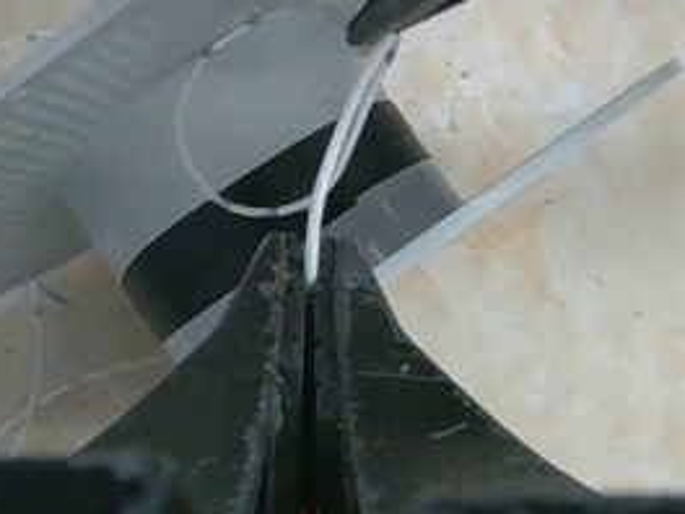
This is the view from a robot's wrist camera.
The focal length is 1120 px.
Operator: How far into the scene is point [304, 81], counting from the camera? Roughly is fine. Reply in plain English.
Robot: In camera coordinates, point [304, 81] has a depth of 24 centimeters.
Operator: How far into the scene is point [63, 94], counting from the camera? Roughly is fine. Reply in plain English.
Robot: In camera coordinates, point [63, 94] has a depth of 21 centimeters.
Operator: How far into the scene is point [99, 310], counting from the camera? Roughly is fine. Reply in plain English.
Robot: In camera coordinates, point [99, 310] has a depth of 37 centimeters.
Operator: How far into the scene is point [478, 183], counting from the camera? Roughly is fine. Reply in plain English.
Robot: In camera coordinates, point [478, 183] has a depth of 40 centimeters.
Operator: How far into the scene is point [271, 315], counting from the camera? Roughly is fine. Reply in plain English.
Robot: In camera coordinates, point [271, 315] has a depth of 12 centimeters.
